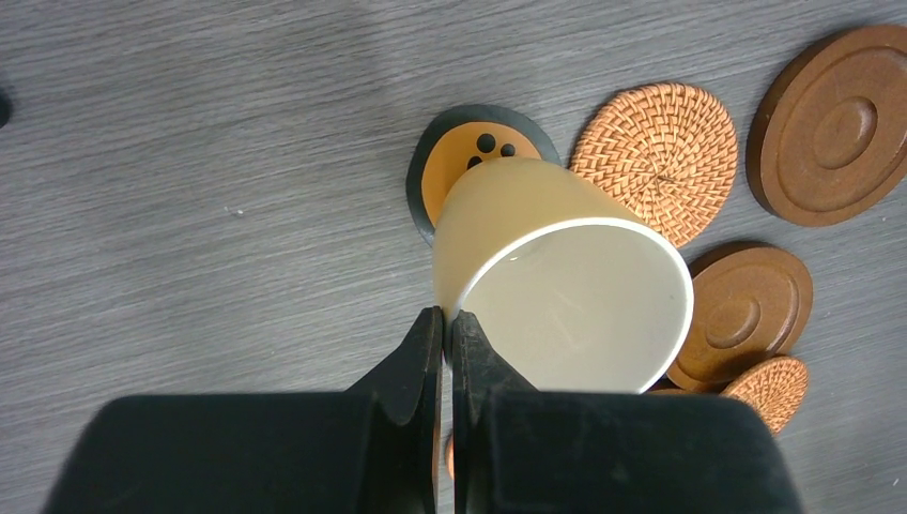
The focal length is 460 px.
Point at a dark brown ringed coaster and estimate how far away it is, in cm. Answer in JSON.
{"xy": [826, 149], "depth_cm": 26.4}
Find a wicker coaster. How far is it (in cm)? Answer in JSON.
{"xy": [656, 147], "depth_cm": 24.5}
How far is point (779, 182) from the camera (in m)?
0.26
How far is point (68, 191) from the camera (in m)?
0.21
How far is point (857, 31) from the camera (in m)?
0.23
